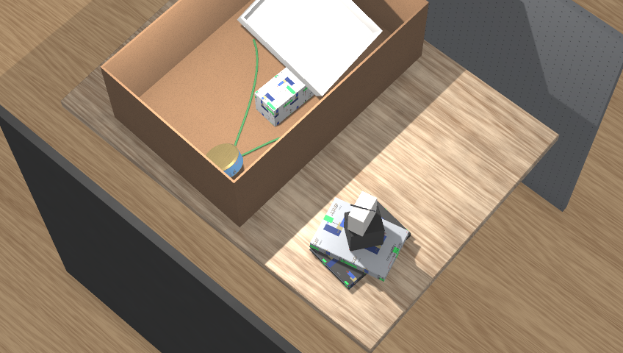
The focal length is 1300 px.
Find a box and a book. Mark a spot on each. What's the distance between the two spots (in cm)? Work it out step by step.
Box: at (281, 96), depth ≈ 288.8 cm
Book: at (362, 258), depth ≈ 275.6 cm
Gap in the image plane ≈ 39.1 cm
Depth gap = 288.8 − 275.6 = 13.2 cm
Distance = √(gap in the image plane² + depth gap²) = √(39.1² + 13.2²) = 41.3 cm
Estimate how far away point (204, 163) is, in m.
2.690
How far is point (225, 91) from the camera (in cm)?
298.0
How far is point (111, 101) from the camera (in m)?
2.882
